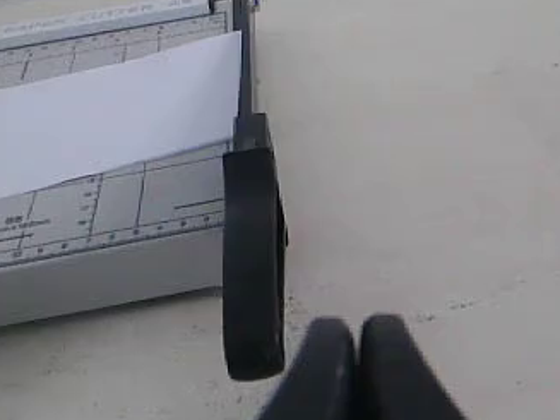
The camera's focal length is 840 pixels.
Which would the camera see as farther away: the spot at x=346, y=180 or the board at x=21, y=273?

The spot at x=346, y=180

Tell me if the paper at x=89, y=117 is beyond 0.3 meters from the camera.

Yes

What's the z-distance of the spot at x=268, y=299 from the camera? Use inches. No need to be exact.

11 inches

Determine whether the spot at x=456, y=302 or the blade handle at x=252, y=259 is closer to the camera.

The blade handle at x=252, y=259

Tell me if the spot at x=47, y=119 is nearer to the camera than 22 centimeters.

No

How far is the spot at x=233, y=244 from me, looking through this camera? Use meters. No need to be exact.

0.29 meters

